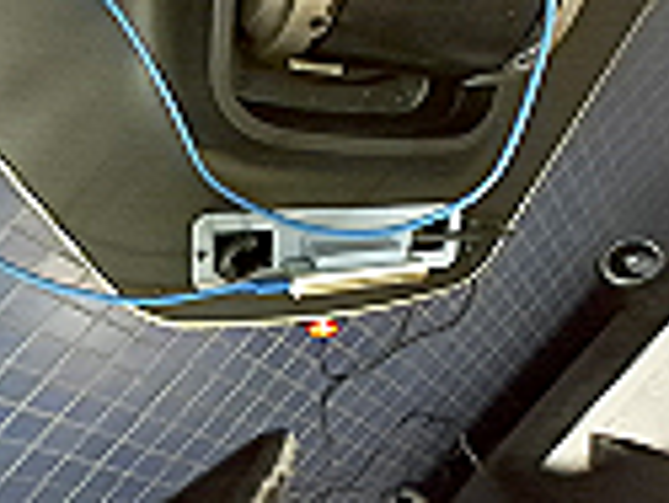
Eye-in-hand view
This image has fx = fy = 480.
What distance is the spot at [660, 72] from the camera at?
Roughly 1009 mm.
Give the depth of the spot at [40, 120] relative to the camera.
Roughly 240 mm.
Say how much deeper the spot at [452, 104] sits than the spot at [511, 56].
Roughly 89 mm.
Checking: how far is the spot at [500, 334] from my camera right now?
Roughly 1090 mm.
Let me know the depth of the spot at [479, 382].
Roughly 1119 mm.
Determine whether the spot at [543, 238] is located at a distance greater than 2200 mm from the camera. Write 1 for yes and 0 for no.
0
